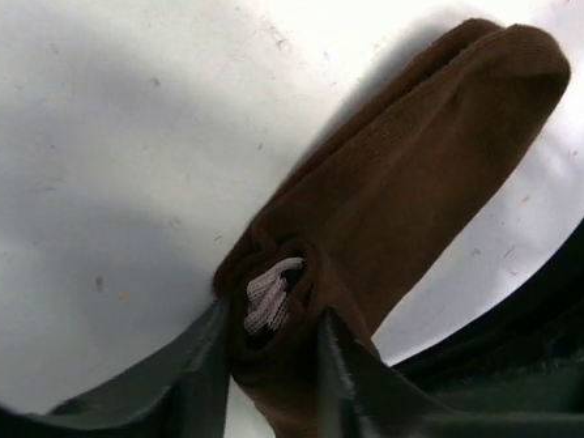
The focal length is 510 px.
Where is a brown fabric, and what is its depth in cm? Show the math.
Pixel: (379, 200)
Opposite edges: (253, 399), (491, 22)
Span in the image = sqrt((491 - 253)**2 + (399 - 22)**2) = 446 px
Actual span ~ 13.6 cm
Depth = focal length * actual span / span in the image = 510 * 13.6 / 446 = 15.6 cm
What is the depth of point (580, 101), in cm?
24.0
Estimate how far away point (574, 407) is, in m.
0.155
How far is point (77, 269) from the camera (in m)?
0.124
